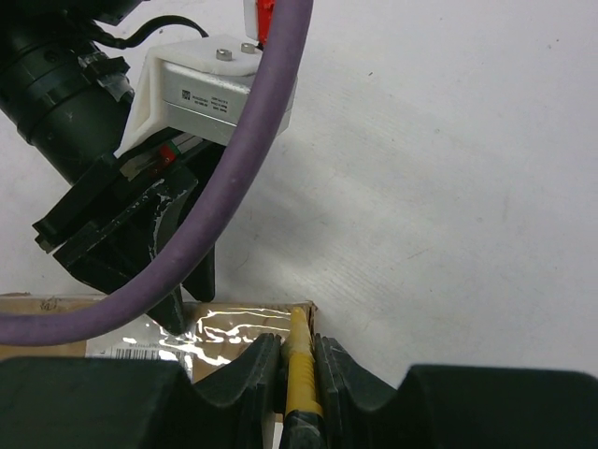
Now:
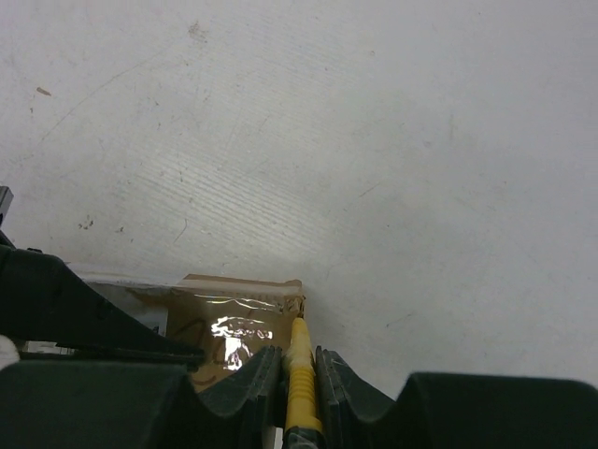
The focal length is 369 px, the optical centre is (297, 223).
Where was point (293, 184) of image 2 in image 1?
[348, 237]
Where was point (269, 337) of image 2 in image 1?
hidden
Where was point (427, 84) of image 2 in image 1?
[486, 165]
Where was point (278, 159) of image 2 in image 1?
[338, 213]
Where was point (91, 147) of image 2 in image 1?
hidden
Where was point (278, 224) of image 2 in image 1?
[328, 271]
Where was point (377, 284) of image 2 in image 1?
[412, 345]
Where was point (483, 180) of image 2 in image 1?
[532, 262]
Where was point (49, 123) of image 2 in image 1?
hidden
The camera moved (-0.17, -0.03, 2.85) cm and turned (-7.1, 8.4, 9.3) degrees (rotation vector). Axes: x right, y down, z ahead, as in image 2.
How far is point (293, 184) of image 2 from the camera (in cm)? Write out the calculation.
In image 1: (348, 237)
Lens distortion: small
With the camera's turn undone = (348, 237) rotated by (7.1, -8.4, -9.3) degrees = (292, 187)
Parallax in y = 187 - 184 = 3 px, too small to triangulate
Depth by eye ≈ 27.2 cm
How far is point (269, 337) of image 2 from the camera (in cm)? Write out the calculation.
In image 1: hidden, so can't triangulate
Depth by eye ≈ 18.9 cm
